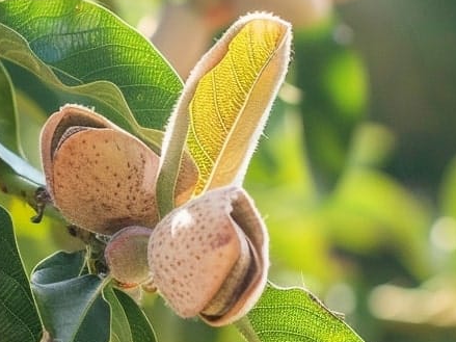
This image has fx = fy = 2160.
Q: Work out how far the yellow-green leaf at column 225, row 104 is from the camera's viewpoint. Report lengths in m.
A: 0.41m
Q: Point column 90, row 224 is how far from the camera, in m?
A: 0.42m
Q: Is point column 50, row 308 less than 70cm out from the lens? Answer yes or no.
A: yes
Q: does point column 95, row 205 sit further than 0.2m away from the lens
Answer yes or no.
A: yes
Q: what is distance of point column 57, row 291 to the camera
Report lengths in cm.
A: 42cm
